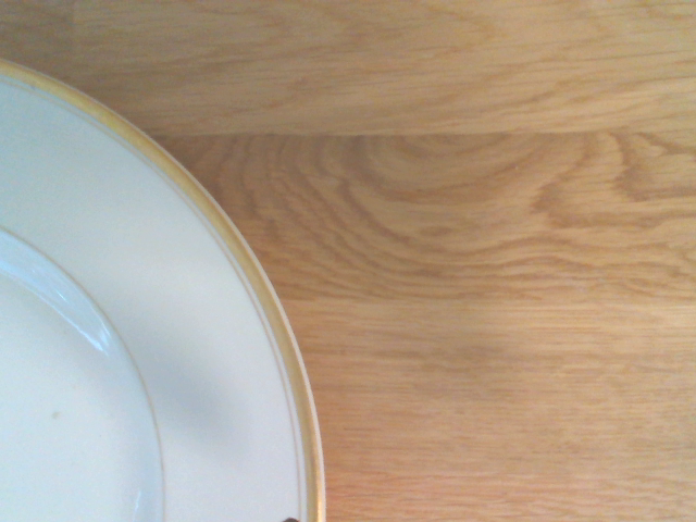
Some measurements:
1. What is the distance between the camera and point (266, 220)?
20.1 centimeters
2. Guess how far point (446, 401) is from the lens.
19.6 centimeters
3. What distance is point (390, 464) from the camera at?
19.6 centimeters
